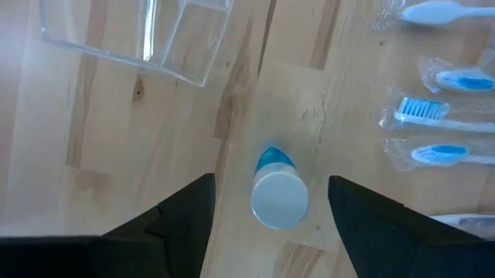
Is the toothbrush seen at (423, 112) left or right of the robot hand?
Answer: right
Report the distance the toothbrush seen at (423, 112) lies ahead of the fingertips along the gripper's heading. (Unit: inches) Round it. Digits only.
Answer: 4
